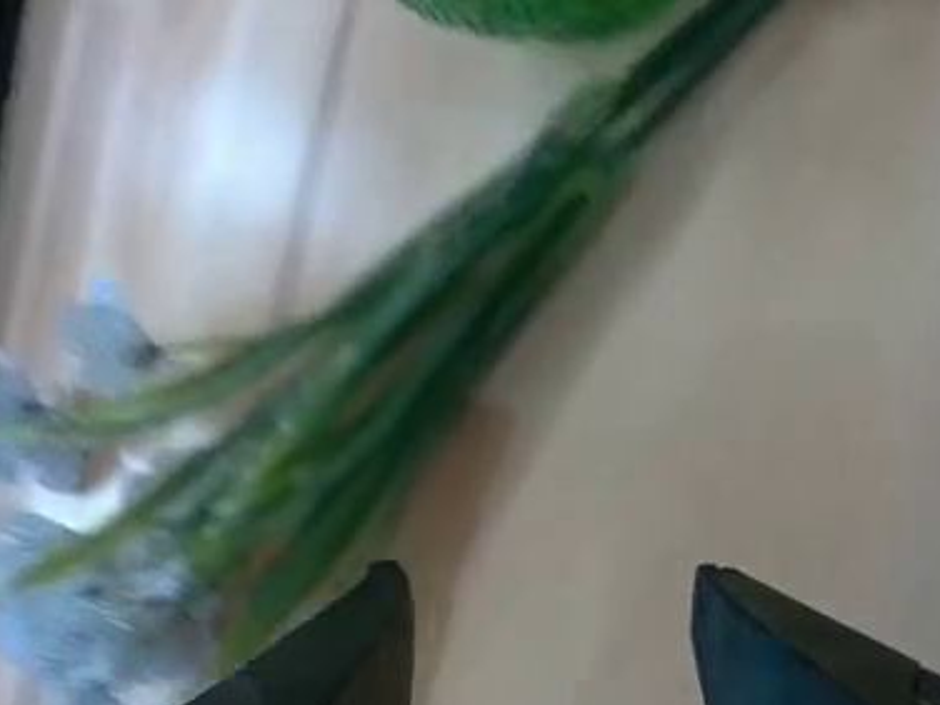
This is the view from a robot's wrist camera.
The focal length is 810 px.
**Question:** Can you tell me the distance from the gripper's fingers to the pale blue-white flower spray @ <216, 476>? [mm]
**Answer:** 95 mm

